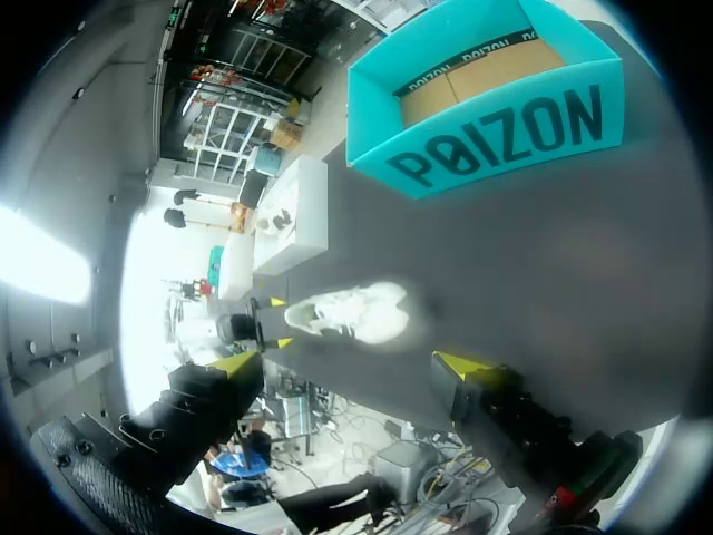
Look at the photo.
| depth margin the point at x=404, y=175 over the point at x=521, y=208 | 0.07 m |
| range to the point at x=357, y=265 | 0.53 m |
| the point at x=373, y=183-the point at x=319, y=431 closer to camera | the point at x=373, y=183 |
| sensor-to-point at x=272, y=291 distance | 0.93 m |
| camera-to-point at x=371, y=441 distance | 1.36 m |
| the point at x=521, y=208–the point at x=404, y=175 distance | 0.18 m |
